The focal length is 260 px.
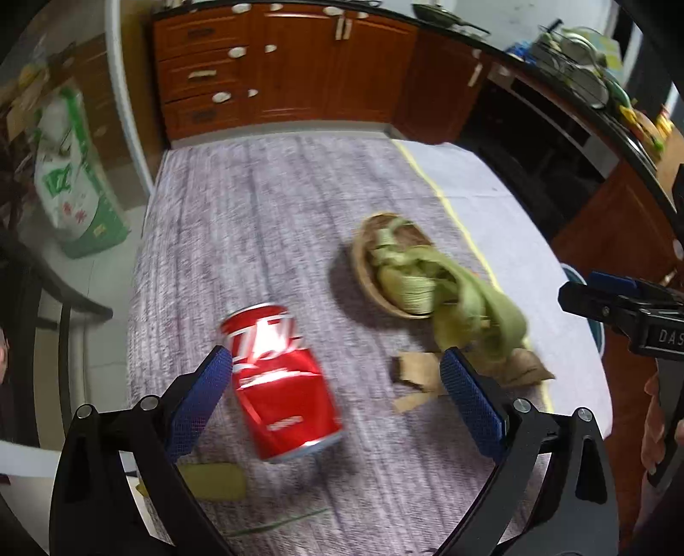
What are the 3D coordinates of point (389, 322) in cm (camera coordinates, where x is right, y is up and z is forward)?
(4.9, -3.9, 22.7)

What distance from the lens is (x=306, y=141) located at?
1.182 ft

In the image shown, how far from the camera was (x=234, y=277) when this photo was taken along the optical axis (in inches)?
8.85

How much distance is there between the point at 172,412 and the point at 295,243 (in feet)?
0.69

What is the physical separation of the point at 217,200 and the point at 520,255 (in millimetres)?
413

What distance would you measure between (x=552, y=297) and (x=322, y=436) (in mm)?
367

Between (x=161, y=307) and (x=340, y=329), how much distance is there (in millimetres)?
161

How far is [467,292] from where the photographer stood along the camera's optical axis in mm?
173

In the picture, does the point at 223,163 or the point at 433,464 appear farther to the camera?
the point at 223,163

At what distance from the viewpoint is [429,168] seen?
382 mm

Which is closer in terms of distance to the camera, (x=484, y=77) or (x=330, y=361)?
(x=330, y=361)

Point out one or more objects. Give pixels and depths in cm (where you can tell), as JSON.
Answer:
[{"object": "green-and-white bag", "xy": [73, 188]}, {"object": "red cola can", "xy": [282, 385], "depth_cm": 14.0}, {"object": "small yellow-green scrap", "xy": [214, 481], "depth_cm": 13.0}]

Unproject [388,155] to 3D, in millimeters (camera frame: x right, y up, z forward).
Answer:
(85, 193, 378)

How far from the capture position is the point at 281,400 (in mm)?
134

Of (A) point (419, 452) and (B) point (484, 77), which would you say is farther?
(B) point (484, 77)

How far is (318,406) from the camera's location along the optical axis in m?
0.14

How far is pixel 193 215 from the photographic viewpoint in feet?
0.84

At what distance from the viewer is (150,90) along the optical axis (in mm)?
715
